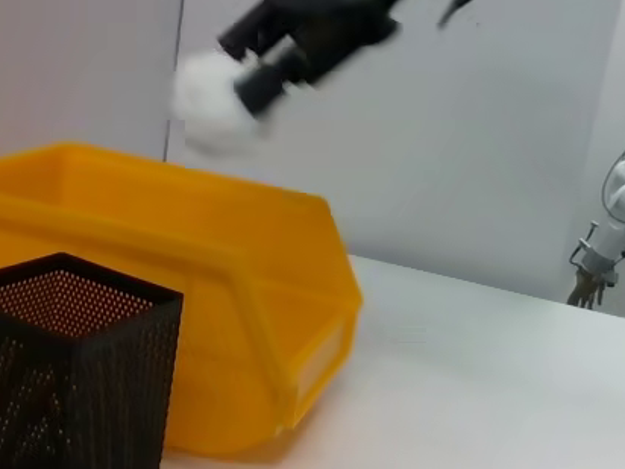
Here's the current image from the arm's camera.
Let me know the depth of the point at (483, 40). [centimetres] about 82.0 centimetres
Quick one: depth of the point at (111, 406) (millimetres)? about 387 millimetres
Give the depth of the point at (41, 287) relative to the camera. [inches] about 17.1 inches
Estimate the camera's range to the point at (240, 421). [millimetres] about 475 millimetres
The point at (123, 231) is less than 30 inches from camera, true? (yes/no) yes
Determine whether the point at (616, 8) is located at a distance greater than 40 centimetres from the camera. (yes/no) yes
